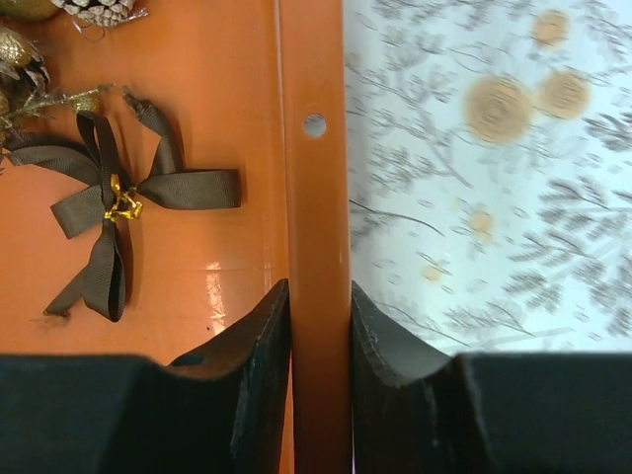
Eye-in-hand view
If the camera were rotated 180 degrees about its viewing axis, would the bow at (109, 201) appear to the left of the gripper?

no

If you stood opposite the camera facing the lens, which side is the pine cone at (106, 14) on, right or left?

right

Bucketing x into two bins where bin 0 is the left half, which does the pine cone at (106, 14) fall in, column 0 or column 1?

column 0

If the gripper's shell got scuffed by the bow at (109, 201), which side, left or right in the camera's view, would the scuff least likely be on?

right

